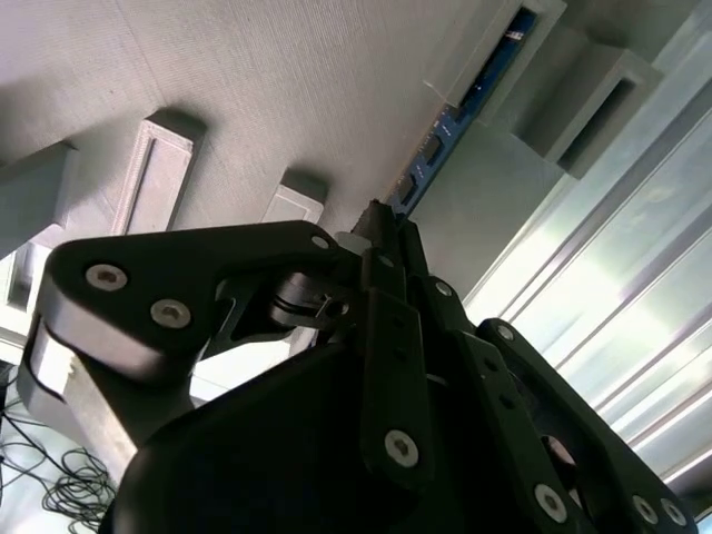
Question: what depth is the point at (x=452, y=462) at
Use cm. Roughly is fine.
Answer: 8 cm

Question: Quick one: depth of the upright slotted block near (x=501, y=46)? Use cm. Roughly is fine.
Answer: 12 cm

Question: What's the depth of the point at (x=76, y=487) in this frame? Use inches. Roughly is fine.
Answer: 58 in

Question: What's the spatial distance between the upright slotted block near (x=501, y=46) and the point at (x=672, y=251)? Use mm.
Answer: 127 mm

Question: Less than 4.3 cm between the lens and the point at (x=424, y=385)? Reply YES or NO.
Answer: NO

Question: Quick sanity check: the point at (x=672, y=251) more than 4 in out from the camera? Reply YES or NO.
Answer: YES

